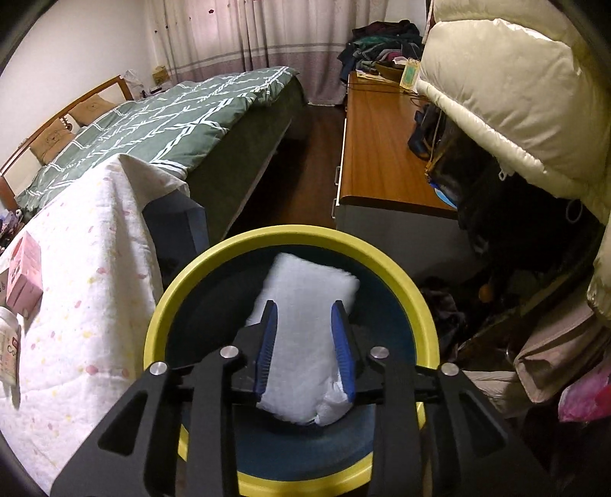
1. Which one is more in the foreground, the yellow-rimmed bin @ (229, 249) or the spot at pixel (122, 333)?
The spot at pixel (122, 333).
2. Which of the spot at pixel (217, 285) and the spot at pixel (349, 333) is at the greater distance from the camera?
The spot at pixel (217, 285).
3. Would you say the spot at pixel (425, 353) is behind the spot at pixel (261, 86), depth-wise, from the camera's view? (yes/no)
No.
4. For this image, determine the depth of the spot at pixel (471, 130). Measure in centimetres.
15.7 centimeters.
5. What distance is the spot at pixel (217, 140) from the camera at? Measure in centimetres.
70.9 centimeters.
